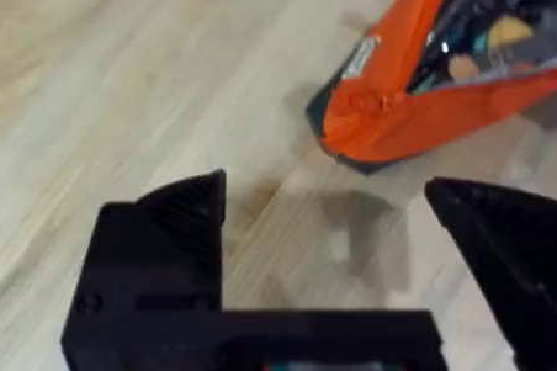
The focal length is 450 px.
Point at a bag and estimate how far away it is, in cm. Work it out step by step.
Position in the image: (414, 101)
Edge pixels: (392, 5), (514, 113)
Apparent span = √((514 − 392)² + (113 − 5)²) = 163 px
Real span ≈ 11.8 cm
Distance from the camera = focal length × real span ÷ apparent span = 450 × 11.8 ÷ 163 = 32.6 cm
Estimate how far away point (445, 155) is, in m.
0.371
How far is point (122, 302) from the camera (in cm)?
12.5
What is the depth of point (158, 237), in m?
0.147
